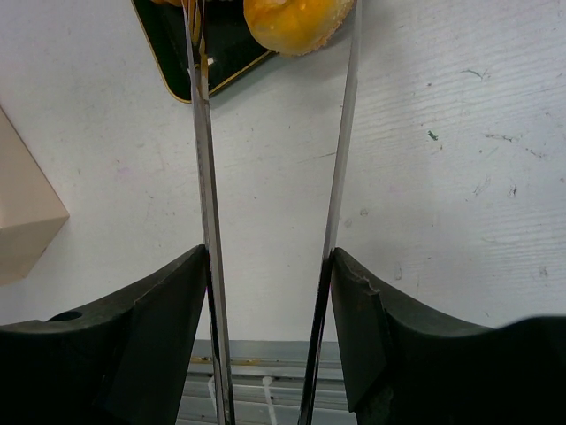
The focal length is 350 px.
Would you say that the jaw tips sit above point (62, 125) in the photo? No.
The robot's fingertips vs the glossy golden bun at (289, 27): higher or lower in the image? The robot's fingertips are lower in the image.
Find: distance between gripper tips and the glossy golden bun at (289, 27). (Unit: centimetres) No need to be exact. Right now, the glossy golden bun at (289, 27) is 14 centimetres from the gripper tips.
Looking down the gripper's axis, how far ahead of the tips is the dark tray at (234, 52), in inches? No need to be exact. Counting only the direction the gripper points, the dark tray at (234, 52) is ahead of the jaw tips by 8 inches.
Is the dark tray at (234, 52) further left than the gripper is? yes
